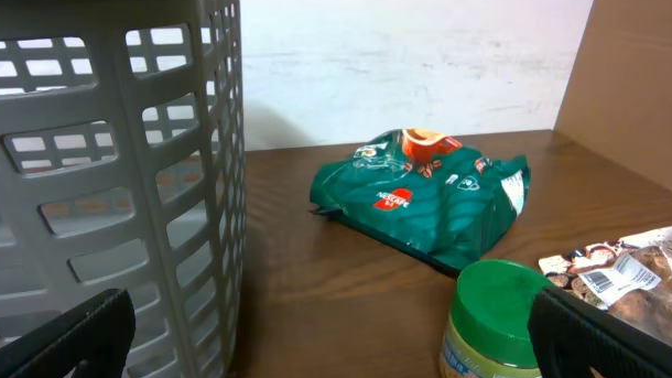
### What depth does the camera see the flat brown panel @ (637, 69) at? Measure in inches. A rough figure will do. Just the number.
21

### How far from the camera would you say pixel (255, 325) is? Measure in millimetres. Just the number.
302

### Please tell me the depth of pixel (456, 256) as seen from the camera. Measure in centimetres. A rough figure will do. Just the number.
32

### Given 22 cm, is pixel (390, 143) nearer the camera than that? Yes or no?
No

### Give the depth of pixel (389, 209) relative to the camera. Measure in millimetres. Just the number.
369

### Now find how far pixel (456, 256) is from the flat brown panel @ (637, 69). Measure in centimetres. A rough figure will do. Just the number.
47

